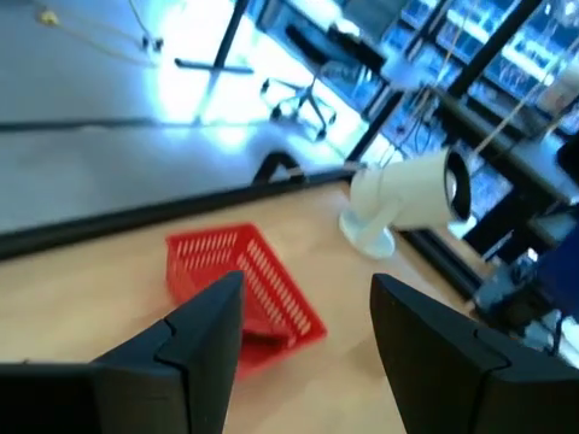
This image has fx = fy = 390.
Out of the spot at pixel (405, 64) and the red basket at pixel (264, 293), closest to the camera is the red basket at pixel (264, 293).
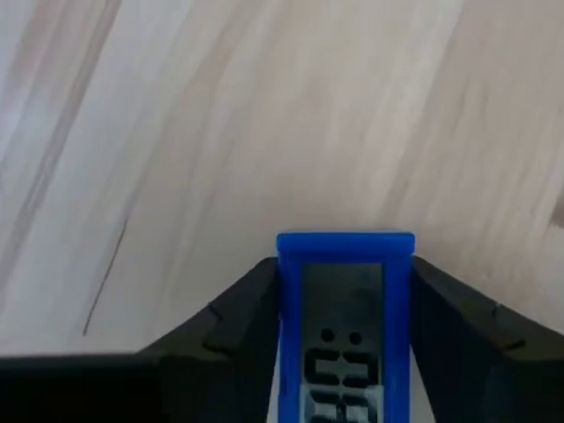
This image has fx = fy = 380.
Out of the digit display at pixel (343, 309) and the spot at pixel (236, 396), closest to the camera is the spot at pixel (236, 396).
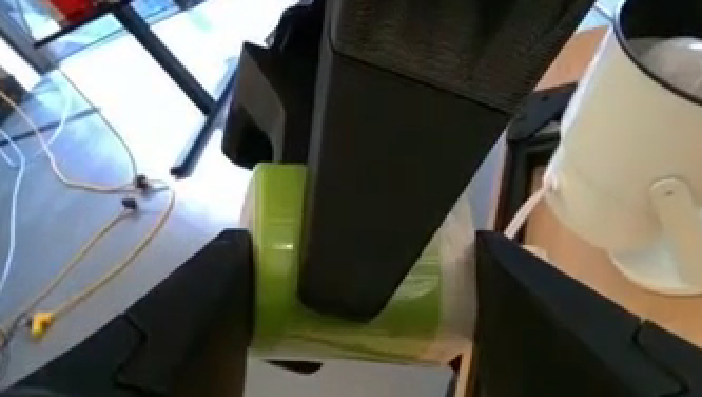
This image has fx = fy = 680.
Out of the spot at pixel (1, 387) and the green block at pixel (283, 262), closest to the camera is the green block at pixel (283, 262).
